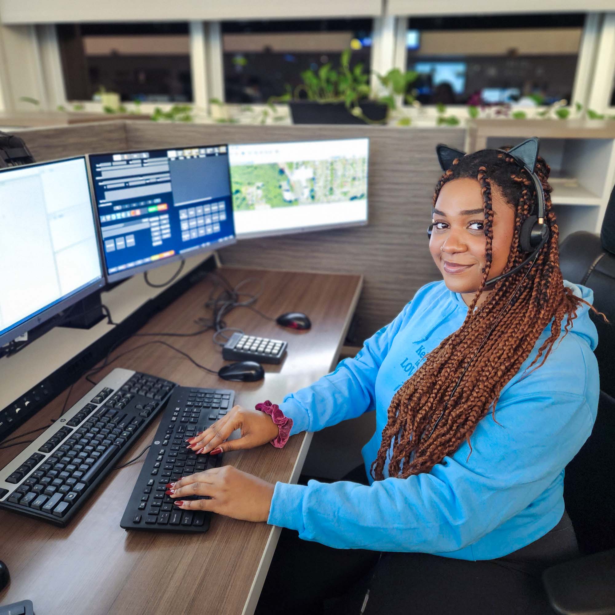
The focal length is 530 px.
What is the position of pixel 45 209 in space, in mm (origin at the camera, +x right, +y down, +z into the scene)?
(-533, -200, 1073)

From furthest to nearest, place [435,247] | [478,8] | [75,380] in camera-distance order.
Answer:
[478,8] → [75,380] → [435,247]

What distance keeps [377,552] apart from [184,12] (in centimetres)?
337

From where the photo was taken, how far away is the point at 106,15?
3.43m

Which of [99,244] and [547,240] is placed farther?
[99,244]

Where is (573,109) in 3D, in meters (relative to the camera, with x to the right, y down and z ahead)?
(1.57, -1.16, 3.10)

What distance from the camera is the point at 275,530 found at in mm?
794

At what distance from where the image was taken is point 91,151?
5.31 ft

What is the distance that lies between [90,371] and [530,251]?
0.94 meters

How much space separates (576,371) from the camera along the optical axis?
79 cm

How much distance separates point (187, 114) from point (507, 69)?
83.2 inches

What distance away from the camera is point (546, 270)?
833 mm

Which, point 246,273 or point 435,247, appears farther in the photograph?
point 246,273

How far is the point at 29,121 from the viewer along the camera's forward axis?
76.2 inches

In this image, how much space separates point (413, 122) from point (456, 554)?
9.46ft

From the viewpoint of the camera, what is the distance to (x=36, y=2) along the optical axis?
351cm

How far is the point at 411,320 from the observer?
1.10m

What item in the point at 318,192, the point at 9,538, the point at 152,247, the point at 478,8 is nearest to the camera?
the point at 9,538

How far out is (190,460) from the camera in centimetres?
89

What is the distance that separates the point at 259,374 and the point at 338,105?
1.30m

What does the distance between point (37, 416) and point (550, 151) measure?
200cm

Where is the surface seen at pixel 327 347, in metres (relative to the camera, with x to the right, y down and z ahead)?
(0.05, 0.10, 1.36)

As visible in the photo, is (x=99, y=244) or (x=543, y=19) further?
(x=543, y=19)
